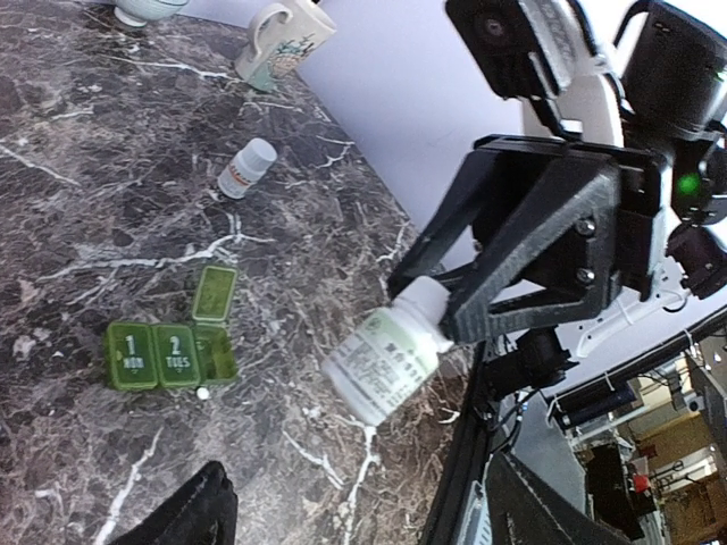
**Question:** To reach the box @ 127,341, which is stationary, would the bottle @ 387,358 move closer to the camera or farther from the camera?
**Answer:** Farther.

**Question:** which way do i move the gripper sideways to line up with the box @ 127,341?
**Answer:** Left.

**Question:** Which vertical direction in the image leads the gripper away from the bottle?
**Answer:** Down.

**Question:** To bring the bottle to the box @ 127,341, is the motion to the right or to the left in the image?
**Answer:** Left.

